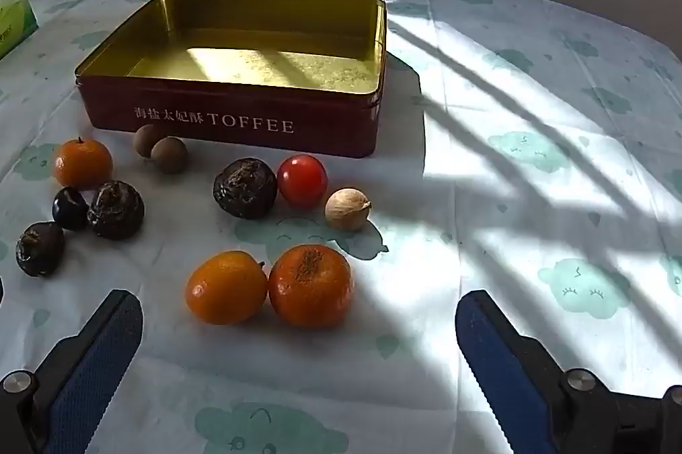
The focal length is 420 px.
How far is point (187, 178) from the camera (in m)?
0.27
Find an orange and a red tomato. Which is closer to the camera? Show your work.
Orange: at (310, 282), depth ≈ 18.4 cm
Red tomato: at (302, 179), depth ≈ 24.0 cm
Depths: 18.4 < 24.0
Answer: orange
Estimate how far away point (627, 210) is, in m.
0.24
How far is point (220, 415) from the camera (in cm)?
16.8
